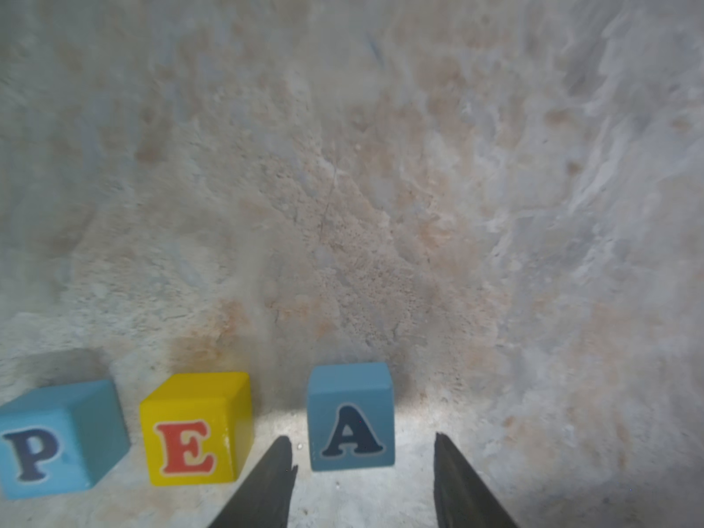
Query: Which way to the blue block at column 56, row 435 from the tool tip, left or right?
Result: left
